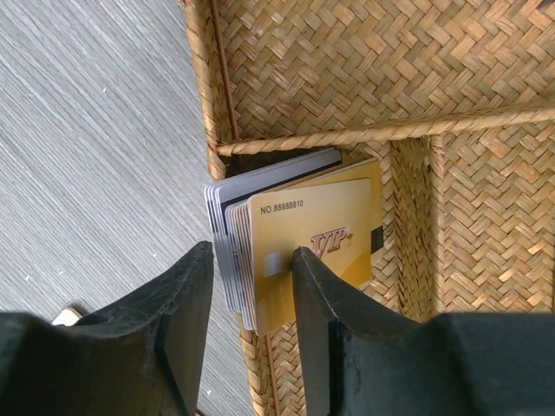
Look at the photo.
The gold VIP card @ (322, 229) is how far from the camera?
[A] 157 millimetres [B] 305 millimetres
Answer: A
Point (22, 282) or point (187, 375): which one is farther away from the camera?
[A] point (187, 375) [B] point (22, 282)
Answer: B
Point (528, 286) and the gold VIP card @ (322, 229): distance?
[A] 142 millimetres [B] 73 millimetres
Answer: A
